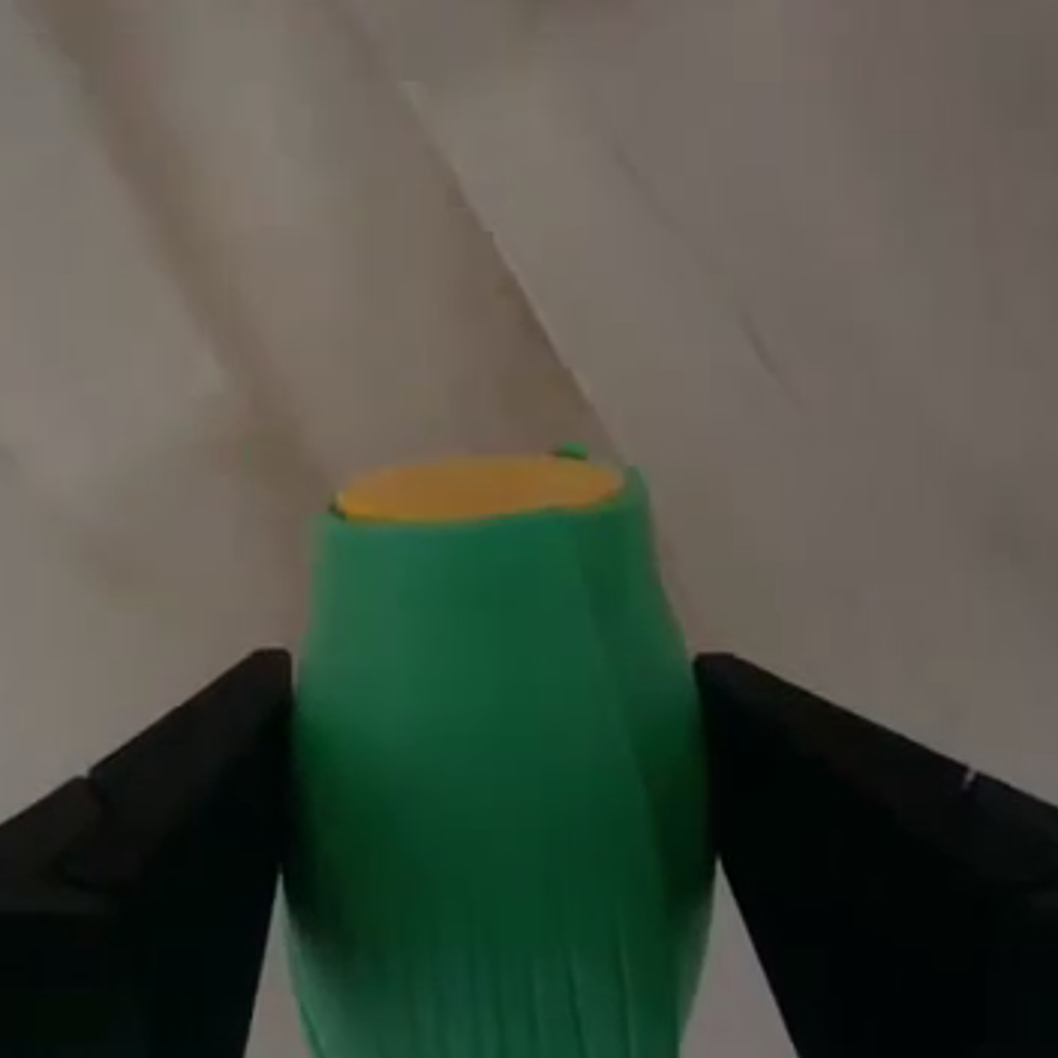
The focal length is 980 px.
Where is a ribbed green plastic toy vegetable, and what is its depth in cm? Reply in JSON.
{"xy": [500, 861], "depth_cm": 8.4}
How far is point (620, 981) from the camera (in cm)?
8.6
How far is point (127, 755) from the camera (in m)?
0.078
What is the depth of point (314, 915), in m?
0.092
